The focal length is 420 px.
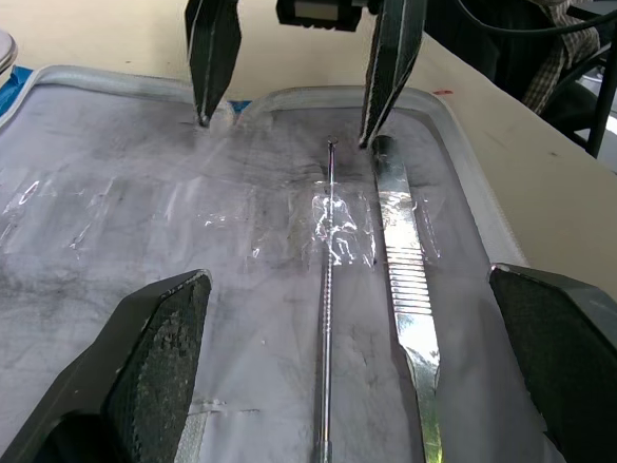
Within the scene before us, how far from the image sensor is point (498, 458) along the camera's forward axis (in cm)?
7.6

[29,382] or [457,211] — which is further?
[457,211]

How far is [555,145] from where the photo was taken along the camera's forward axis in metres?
0.158

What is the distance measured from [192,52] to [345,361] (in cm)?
11.2

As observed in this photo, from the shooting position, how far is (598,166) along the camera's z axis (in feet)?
0.488

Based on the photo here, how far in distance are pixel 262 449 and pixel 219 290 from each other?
39 millimetres

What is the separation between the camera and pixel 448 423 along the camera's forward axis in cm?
8.0

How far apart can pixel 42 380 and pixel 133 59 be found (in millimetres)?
188

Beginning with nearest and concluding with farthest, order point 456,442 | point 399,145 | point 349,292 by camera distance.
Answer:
1. point 456,442
2. point 349,292
3. point 399,145

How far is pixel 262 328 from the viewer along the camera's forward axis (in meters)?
0.097

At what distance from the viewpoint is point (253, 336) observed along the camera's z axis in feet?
0.313

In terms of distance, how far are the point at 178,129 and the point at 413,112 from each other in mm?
92

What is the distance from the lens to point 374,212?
0.396ft

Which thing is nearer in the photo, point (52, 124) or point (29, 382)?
point (29, 382)

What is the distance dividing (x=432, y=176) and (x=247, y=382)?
87 mm

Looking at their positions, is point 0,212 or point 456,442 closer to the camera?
point 456,442

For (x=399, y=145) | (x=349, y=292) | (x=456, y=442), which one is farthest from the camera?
(x=399, y=145)

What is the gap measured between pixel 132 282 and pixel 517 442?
92 mm

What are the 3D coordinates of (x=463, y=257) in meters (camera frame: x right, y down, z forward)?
(0.041, 0.007, 0.110)

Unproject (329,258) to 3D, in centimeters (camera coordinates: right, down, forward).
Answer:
(0.6, 0.7, 10.9)

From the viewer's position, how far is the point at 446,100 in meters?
0.184

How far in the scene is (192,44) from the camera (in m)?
0.140

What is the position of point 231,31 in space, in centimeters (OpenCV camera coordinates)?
(-2.9, -7.4, 15.5)
